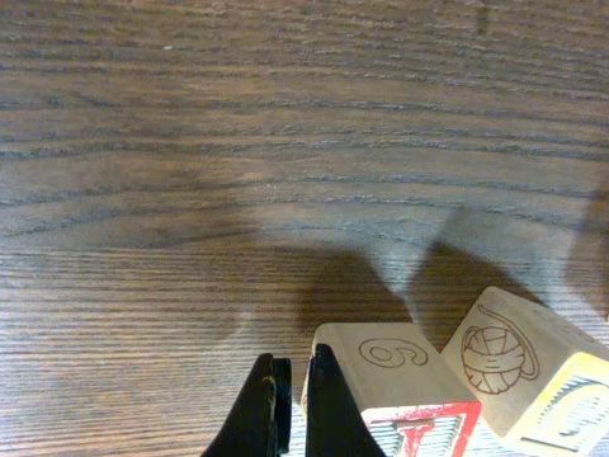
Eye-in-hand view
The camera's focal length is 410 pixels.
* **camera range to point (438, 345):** 4.9 inches
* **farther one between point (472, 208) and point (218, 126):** point (472, 208)
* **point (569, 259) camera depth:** 5.0 inches
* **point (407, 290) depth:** 4.5 inches
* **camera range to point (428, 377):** 3.8 inches
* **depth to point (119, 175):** 3.3 inches
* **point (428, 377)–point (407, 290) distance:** 1.0 inches
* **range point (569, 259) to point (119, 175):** 5.0 inches
